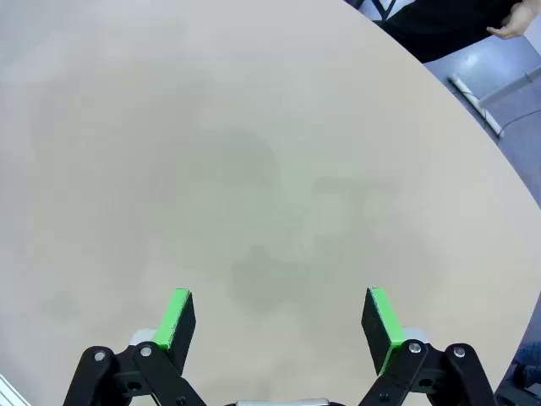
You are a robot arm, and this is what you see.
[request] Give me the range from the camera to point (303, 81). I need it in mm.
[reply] 290 mm.
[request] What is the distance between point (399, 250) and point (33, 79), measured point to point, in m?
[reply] 0.430 m.
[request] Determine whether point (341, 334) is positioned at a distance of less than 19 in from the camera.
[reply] Yep.
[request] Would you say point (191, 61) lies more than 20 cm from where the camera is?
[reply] Yep.
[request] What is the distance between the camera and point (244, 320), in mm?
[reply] 252 mm.
